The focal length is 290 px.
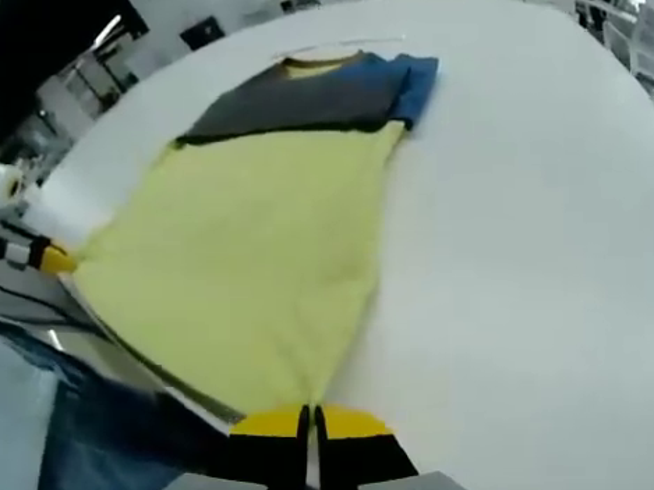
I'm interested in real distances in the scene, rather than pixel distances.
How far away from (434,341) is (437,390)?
2.5cm

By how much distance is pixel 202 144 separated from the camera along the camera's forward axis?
0.354 meters

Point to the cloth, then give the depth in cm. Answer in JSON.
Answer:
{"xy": [248, 255], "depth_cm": 20.3}

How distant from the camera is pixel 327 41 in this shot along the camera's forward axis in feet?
1.621

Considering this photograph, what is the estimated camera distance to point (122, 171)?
45.0cm

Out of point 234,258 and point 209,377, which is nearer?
point 209,377

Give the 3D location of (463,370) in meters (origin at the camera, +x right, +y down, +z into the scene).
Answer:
(0.068, 0.060, 0.124)

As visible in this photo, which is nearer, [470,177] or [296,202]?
[470,177]

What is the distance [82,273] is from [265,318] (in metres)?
0.274

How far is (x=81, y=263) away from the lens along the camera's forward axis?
0.280 meters

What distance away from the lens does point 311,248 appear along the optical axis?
18.9 cm

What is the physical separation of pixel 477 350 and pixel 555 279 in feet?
0.215

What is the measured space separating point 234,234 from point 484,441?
0.212 m

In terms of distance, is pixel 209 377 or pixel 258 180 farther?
pixel 258 180

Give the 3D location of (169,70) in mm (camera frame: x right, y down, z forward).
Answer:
(-765, -910, 1145)

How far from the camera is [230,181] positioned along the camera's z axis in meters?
0.268

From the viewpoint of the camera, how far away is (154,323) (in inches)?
7.49

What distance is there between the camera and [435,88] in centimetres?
27.5
